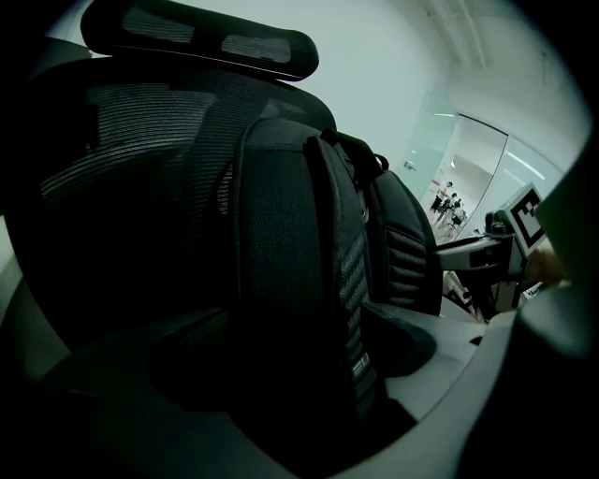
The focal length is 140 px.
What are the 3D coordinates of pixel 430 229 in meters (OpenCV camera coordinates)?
(0.189, -0.014, 0.163)

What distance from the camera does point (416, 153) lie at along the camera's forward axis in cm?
169.6

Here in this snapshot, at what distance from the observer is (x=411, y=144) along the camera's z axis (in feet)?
5.226

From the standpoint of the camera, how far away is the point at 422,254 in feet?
0.516

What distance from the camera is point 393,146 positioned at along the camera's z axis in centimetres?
152.6

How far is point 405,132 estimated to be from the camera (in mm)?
1441

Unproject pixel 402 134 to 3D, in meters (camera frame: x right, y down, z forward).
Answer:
(1.438, -1.476, 1.448)

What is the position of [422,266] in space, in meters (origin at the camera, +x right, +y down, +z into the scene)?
(0.167, 0.037, 0.156)

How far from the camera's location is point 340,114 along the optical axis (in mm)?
1057

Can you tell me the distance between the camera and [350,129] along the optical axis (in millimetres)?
1191

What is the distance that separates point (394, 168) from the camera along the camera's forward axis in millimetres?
1774

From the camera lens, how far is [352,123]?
3.791 ft
